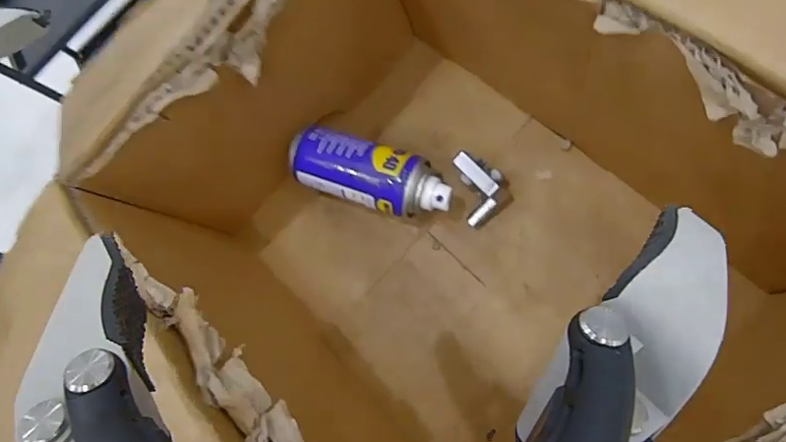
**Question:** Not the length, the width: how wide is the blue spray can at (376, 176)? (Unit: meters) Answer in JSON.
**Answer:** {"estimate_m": 0.041}

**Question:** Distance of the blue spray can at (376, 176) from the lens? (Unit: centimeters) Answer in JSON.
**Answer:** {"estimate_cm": 30.8}

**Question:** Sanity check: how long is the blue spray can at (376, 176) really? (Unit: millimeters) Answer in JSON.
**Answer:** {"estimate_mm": 116}

